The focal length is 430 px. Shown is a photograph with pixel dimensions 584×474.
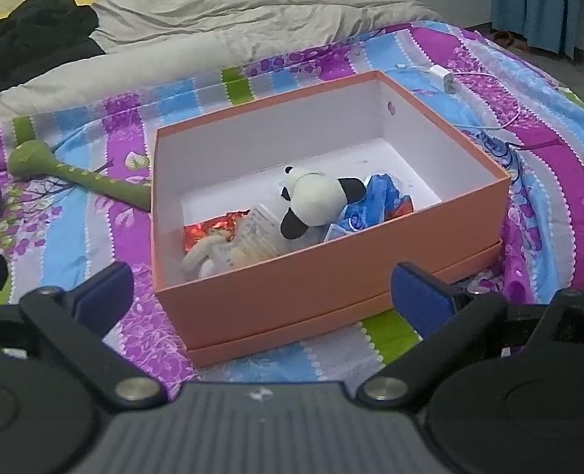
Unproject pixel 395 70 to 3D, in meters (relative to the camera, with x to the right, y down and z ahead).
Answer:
(0.213, -0.329, 0.790)

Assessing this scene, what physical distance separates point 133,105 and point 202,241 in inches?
17.76

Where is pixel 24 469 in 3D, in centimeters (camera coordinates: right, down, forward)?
(-3.4, 3.3, 4.2)

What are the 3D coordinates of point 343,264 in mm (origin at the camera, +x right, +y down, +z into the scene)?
(43, 23, 356)

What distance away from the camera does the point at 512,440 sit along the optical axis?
0.051 meters

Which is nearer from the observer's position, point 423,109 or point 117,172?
point 423,109

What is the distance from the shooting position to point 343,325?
41.1cm

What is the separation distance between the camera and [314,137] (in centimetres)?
61.3

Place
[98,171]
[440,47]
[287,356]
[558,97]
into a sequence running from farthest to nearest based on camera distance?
[440,47] > [98,171] > [558,97] > [287,356]

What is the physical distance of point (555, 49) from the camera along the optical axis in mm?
1795

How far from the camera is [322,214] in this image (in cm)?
42.4

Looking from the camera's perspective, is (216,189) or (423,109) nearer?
(423,109)

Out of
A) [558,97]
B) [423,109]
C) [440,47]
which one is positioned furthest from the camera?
[440,47]

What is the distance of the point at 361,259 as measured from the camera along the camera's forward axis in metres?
0.359

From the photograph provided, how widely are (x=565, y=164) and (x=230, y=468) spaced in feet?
1.933

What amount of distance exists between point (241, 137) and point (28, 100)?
572mm

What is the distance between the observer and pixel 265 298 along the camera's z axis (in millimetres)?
357

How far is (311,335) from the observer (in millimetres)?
406

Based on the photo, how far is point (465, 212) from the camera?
36.2cm

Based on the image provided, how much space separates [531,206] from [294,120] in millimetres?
346

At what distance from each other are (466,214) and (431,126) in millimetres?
153

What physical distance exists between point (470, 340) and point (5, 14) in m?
2.250

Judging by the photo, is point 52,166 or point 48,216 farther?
point 52,166
